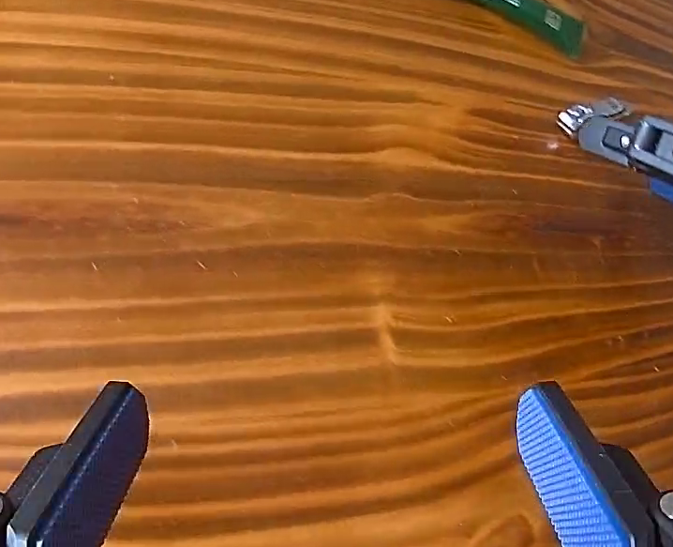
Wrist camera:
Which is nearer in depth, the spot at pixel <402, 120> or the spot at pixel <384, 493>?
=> The spot at pixel <384, 493>.
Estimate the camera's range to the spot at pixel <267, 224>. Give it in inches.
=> Roughly 8.7 inches.
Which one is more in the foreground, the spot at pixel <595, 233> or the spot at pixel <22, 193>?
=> The spot at pixel <22, 193>.
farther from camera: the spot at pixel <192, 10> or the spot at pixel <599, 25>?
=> The spot at pixel <599, 25>.
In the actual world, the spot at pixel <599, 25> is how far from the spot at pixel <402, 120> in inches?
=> Roughly 8.2 inches.
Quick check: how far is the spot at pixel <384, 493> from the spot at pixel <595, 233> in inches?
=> Roughly 6.9 inches.
